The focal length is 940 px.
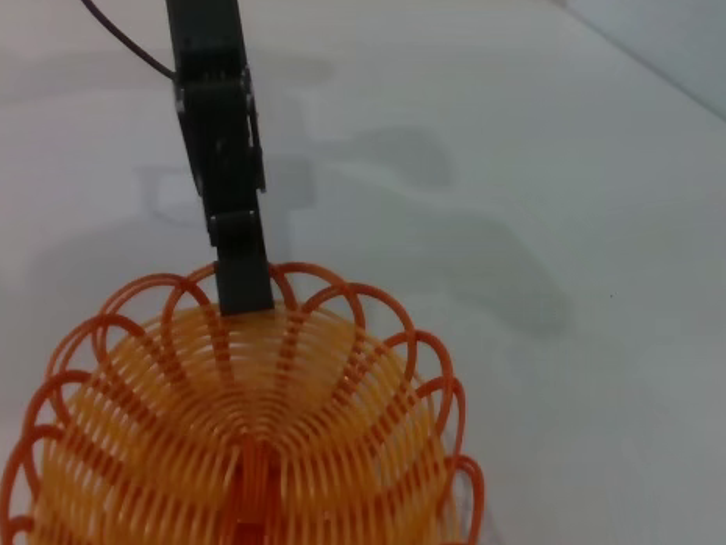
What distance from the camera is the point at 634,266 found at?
1.511ft

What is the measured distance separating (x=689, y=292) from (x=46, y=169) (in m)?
0.323

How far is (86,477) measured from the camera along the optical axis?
294 millimetres

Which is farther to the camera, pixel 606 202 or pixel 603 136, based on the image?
pixel 603 136

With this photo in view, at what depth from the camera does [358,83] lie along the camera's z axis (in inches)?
24.95

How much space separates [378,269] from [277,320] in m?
0.104

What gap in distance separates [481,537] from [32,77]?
0.420 meters

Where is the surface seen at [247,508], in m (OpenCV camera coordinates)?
(-0.035, 0.072, 0.293)

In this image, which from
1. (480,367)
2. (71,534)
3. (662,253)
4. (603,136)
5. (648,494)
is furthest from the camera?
(603,136)

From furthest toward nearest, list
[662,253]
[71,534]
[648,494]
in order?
[662,253], [648,494], [71,534]

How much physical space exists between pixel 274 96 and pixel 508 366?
288 mm

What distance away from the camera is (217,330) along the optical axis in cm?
33.8

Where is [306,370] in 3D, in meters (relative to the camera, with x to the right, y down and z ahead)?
(-0.020, 0.035, 0.336)

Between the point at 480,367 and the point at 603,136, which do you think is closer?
the point at 480,367

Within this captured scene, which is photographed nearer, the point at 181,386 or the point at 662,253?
the point at 181,386

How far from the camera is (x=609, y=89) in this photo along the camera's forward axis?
675mm

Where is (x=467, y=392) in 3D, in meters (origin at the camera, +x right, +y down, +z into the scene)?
(0.041, 0.047, 0.365)

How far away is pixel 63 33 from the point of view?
0.654 m

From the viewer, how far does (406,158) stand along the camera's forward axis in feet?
1.773

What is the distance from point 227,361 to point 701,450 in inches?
7.00

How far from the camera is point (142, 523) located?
11.26 inches

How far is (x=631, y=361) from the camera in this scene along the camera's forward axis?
1.290 ft

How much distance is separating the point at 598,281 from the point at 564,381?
8.6 cm
